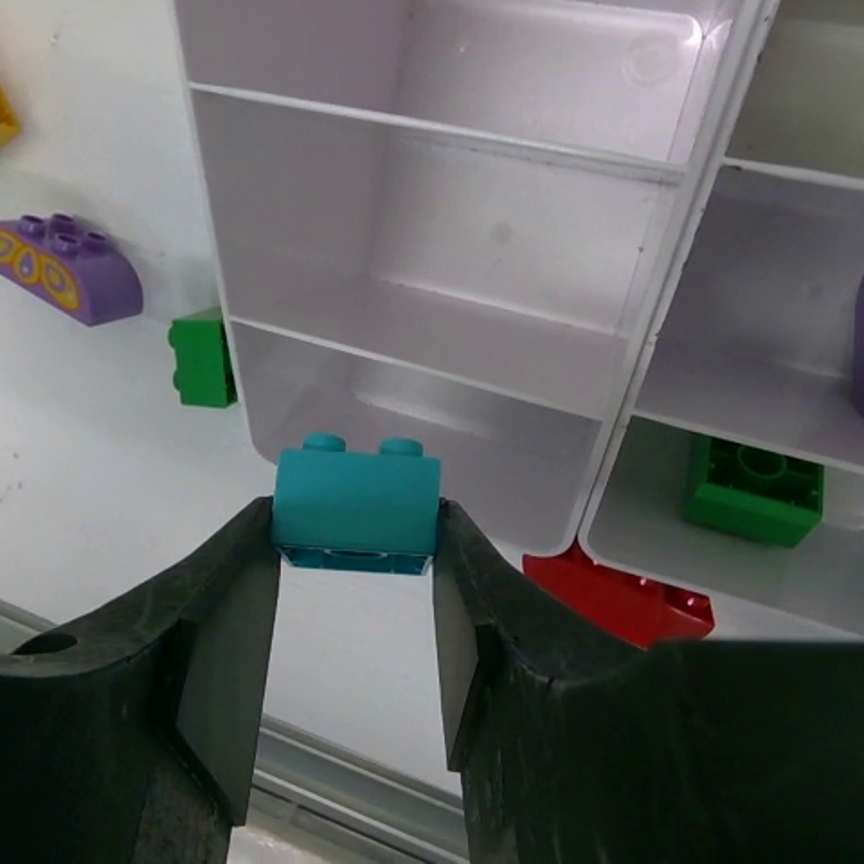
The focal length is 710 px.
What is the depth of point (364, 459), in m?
0.143
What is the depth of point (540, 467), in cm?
23.7
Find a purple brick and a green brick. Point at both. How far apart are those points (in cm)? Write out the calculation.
Purple brick: at (62, 260), depth ≈ 25.6 cm
Green brick: at (206, 382), depth ≈ 25.2 cm
Offset in the image plane ≈ 7.0 cm
Depth offset = 25.6 − 25.2 = 0.4 cm
Total distance = √(offset in the image plane² + depth offset²) = √(7.0² + 0.4²) = 7.0 cm
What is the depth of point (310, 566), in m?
0.147
